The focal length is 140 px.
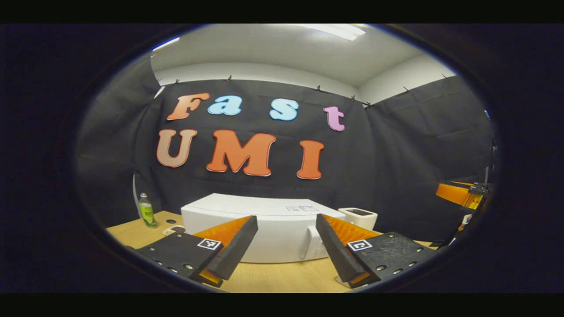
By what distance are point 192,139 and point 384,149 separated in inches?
47.96

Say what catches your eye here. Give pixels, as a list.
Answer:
- white microwave oven (264, 229)
- desk (286, 277)

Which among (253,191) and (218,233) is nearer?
(218,233)

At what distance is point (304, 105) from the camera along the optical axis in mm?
804

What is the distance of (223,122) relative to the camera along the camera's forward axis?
702mm

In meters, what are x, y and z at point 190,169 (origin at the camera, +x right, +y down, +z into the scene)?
(-0.506, 0.051, 0.663)

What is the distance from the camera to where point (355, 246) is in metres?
0.063

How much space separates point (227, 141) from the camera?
0.691 metres

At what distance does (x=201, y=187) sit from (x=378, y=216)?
108.1 cm

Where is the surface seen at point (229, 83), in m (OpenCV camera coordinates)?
(-0.337, -0.568, 0.739)

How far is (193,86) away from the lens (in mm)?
686

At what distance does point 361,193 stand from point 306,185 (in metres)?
0.347

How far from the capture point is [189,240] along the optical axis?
0.211 feet

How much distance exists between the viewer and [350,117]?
2.818ft

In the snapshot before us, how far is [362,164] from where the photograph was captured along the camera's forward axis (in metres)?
0.773

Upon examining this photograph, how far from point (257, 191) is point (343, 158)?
1.753ft

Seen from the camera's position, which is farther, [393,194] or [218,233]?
[393,194]
